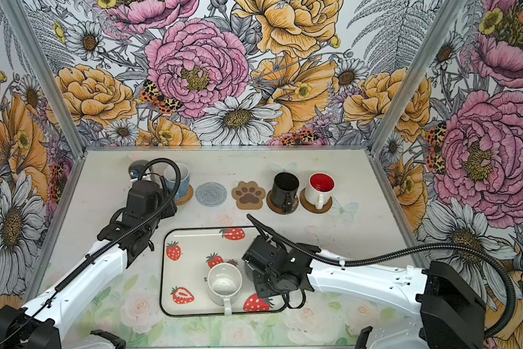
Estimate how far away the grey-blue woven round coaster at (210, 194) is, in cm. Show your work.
Edges: (194, 194), (226, 194)
Real span ≈ 11.4 cm
Span in pixels = 226 - 194 = 32 px
Focal length ≈ 310 px
Depth = focal length * real span / span in pixels = 310 * 11.4 / 32 = 110.4 cm
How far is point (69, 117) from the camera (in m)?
1.154
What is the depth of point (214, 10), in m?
0.898
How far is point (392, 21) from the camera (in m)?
0.920
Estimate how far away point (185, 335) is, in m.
0.801
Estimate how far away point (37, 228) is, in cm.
99.4
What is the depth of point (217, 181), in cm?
114.0
